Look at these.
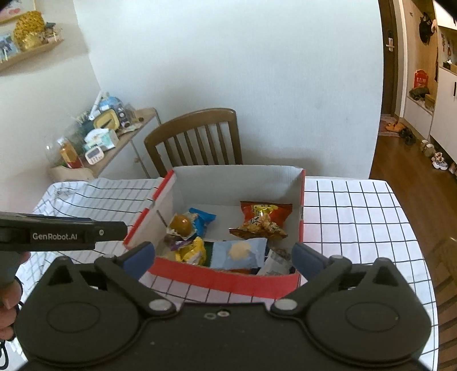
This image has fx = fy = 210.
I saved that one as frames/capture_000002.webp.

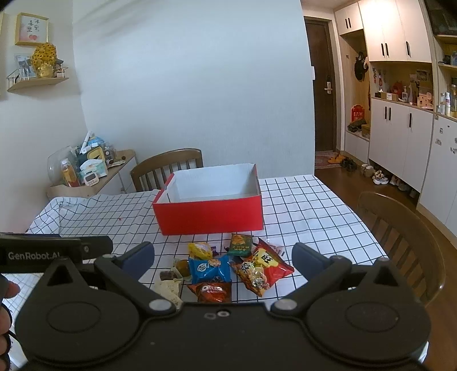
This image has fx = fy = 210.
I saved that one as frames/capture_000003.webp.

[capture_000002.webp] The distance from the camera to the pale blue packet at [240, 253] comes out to 12 inches.
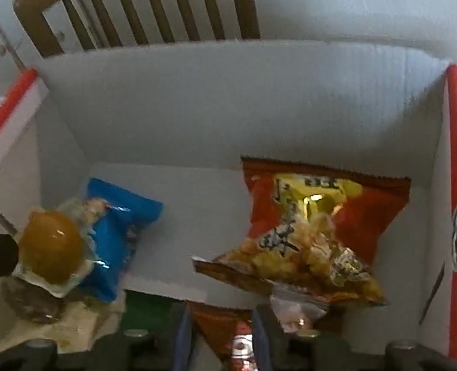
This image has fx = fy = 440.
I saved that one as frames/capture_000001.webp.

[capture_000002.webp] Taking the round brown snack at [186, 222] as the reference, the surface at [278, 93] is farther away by 23 inches.
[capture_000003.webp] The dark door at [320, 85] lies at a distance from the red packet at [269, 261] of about 123 inches.
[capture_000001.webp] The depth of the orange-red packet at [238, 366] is 7 inches.
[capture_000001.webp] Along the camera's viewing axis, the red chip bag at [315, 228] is 9 inches out.
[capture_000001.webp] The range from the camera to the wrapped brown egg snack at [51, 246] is 9 inches.
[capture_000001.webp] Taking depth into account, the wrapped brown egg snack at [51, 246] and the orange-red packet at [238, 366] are 5 inches apart.
